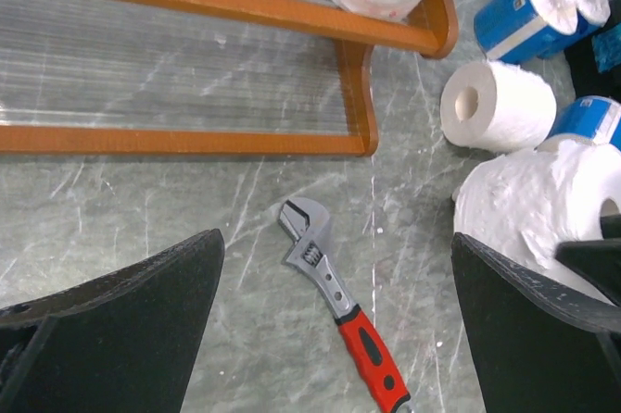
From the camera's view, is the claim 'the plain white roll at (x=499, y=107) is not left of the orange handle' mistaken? no
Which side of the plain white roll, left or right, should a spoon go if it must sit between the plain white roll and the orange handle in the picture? left
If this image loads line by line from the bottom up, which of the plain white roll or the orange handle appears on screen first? the orange handle
